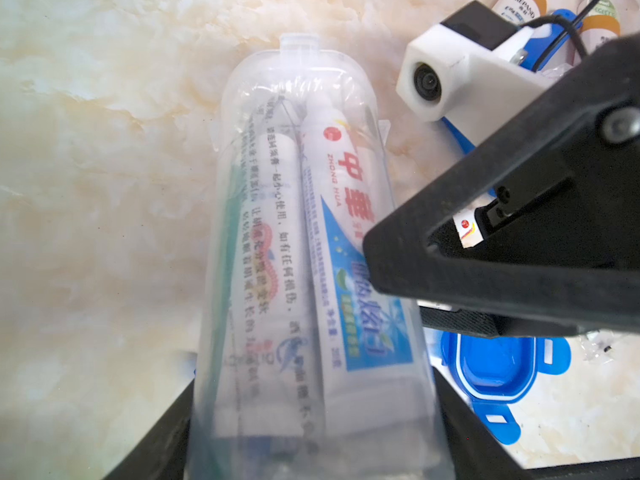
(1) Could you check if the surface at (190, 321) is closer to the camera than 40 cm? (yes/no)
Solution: Yes.
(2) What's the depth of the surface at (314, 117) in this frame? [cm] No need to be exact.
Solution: Roughly 10 cm.
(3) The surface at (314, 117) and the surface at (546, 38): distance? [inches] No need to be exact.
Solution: About 12 in, straight-line.
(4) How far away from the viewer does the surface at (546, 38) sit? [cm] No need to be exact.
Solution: 27 cm or so.
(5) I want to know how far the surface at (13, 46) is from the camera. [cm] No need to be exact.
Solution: Somewhere near 17 cm.
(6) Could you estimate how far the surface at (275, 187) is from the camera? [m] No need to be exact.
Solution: 0.08 m or so.
